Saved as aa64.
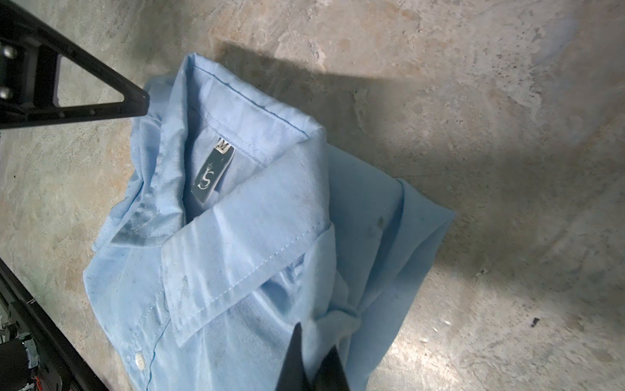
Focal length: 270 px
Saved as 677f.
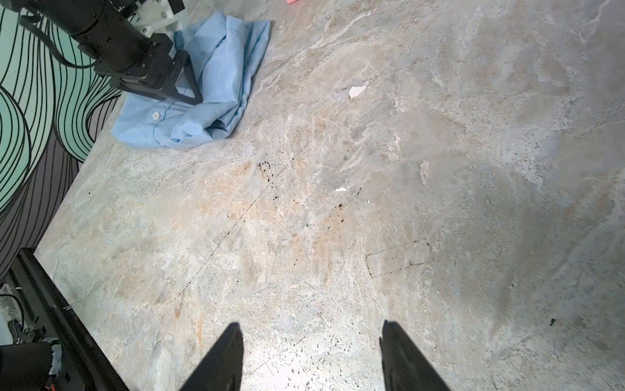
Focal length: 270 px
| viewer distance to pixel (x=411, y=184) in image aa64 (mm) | 144 |
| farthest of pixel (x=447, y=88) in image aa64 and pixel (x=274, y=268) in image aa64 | pixel (x=447, y=88) in image aa64 |
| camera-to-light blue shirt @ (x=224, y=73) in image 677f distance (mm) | 378 |
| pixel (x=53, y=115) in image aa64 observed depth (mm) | 156 |
